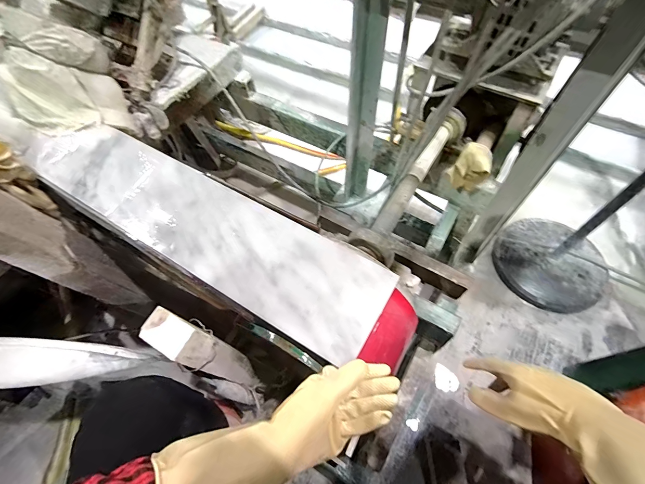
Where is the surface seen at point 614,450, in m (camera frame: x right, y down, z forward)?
(0.220, 0.157, 0.244)

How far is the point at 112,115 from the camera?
65.1cm

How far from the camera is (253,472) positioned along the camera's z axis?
31.2cm

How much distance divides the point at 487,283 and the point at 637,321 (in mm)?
617

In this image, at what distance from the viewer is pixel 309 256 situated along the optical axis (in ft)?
1.532

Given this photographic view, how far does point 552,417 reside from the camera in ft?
0.983

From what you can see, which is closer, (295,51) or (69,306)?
(69,306)

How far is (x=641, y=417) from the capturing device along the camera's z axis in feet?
1.303

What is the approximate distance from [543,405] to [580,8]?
0.663 meters

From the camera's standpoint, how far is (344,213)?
922 millimetres

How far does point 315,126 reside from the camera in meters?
1.050

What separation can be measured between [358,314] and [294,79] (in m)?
1.784

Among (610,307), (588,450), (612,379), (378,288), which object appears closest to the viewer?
(588,450)

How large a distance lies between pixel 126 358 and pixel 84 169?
34.3 cm

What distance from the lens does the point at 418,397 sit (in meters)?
1.072

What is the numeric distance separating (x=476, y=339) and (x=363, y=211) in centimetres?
62.9

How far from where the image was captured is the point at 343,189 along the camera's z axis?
3.235 ft

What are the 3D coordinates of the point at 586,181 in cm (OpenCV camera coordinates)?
(121.7, -27.7, 149.1)

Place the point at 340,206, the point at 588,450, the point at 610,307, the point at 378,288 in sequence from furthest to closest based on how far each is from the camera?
the point at 610,307, the point at 340,206, the point at 378,288, the point at 588,450

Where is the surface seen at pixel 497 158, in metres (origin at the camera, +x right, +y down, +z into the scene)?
(0.455, -0.216, 0.842)

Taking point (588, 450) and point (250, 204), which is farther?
point (250, 204)

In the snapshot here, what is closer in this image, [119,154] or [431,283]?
[119,154]

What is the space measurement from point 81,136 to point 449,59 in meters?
0.791
